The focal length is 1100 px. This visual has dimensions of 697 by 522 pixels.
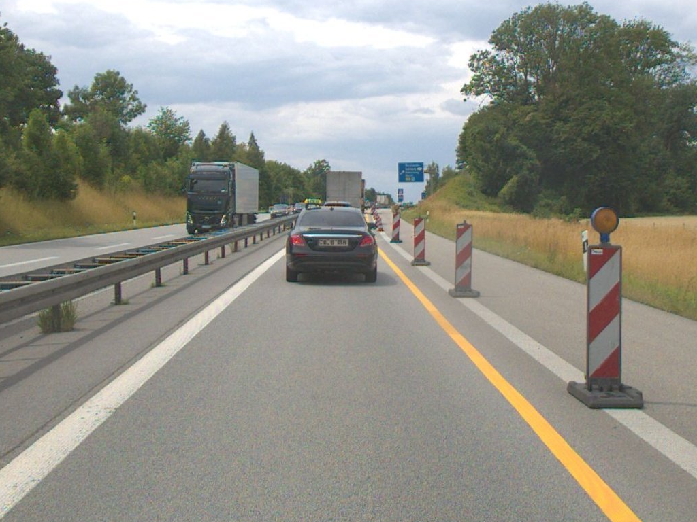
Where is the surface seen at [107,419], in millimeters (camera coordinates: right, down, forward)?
(-1713, 1072, 7857)

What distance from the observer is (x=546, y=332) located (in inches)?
537

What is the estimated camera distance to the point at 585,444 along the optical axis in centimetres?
726

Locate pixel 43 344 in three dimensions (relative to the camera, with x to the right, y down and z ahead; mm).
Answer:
(-3583, 938, 12969)

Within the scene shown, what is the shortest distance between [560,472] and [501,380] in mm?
3377

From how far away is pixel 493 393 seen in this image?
9.08 metres

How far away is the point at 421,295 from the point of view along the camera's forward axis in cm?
1899

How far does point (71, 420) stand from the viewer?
7.81 meters

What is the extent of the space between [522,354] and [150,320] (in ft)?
18.7

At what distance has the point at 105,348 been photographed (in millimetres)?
12062

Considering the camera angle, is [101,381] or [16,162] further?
[16,162]

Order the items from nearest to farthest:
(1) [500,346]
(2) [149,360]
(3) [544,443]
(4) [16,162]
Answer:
1. (3) [544,443]
2. (2) [149,360]
3. (1) [500,346]
4. (4) [16,162]

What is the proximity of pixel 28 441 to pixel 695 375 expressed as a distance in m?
5.97

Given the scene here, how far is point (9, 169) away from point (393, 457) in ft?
172

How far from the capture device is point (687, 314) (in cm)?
1569

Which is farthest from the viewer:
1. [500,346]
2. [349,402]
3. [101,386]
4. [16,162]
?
[16,162]

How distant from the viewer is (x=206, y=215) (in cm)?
6196

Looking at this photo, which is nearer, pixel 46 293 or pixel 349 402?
pixel 349 402

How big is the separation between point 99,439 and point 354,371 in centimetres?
349

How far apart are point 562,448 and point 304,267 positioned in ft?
44.6

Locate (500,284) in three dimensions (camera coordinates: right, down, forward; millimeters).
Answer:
(2914, 426, 21159)

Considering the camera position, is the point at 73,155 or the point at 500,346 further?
the point at 73,155

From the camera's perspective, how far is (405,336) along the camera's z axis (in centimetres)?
1307
